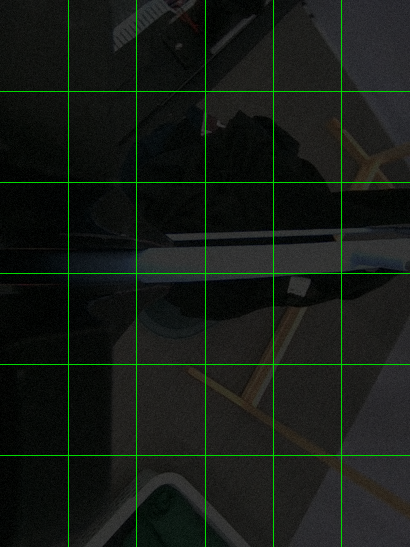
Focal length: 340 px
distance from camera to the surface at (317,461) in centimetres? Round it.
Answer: 69 cm.
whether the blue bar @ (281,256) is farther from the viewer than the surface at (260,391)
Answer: No.
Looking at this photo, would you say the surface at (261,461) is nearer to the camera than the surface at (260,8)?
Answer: No.
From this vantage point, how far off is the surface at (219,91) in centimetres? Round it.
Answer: 62 cm.
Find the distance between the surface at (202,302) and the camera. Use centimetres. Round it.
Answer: 42 cm.
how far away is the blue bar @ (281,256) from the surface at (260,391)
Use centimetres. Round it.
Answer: 52 cm.
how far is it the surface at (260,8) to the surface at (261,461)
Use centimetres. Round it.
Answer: 78 cm.
